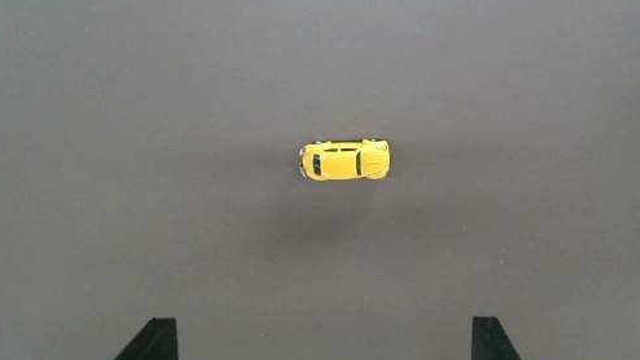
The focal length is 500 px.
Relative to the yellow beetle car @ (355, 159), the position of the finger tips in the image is lower.
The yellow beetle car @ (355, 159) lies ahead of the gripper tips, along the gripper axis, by 16.8 in.
